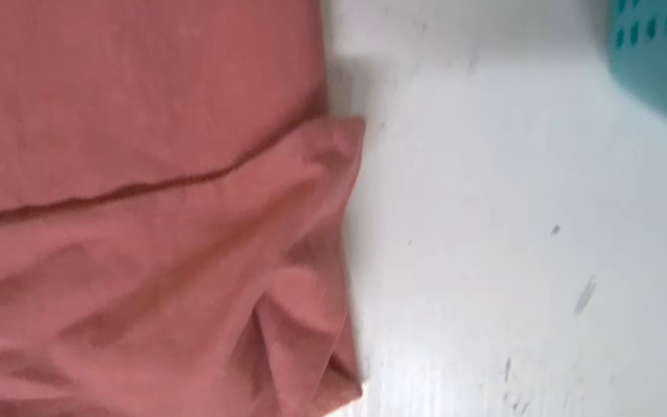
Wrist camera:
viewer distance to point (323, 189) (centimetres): 18.6
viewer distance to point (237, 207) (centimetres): 19.1
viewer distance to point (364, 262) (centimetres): 19.9
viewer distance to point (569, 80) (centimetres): 18.8
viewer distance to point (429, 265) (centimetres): 20.0
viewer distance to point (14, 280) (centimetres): 19.6
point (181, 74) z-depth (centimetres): 18.3
